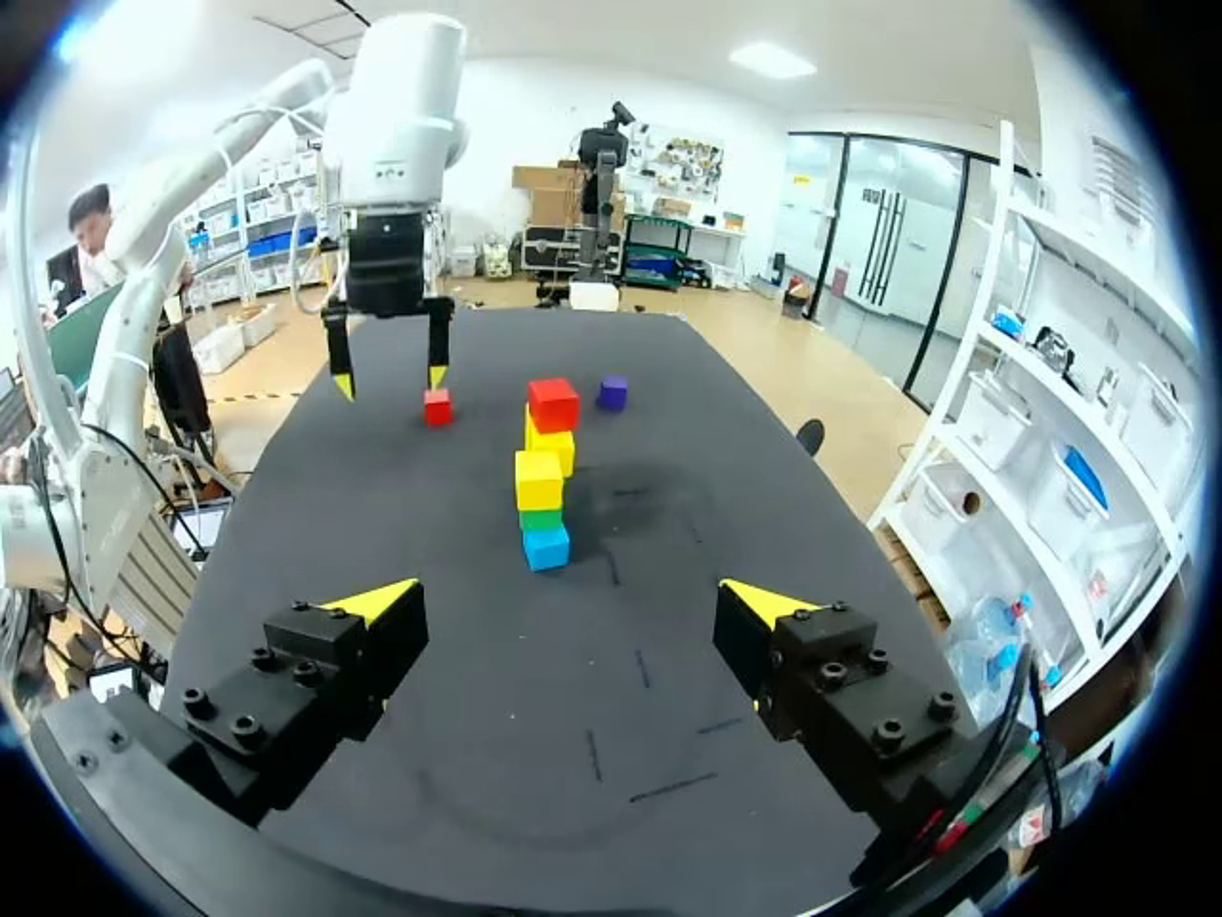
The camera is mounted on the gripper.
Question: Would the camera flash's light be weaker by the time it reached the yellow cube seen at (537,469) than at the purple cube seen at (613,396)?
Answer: no

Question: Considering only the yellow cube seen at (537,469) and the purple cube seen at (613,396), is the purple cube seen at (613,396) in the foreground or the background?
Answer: the background

